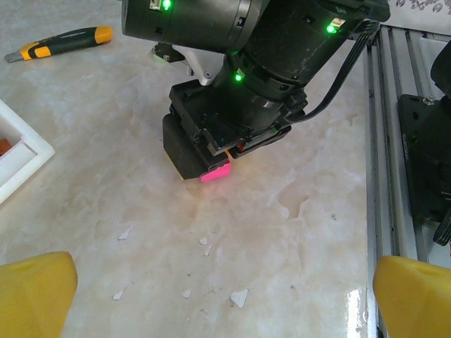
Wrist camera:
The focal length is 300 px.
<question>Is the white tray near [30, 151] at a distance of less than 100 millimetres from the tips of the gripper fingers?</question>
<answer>Nope</answer>
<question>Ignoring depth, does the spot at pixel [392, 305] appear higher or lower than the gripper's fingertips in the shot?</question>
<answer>Lower</answer>
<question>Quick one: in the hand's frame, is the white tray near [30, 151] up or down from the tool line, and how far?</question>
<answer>Down 43 millimetres</answer>
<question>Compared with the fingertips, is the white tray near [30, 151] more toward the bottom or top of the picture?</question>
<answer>Top</answer>
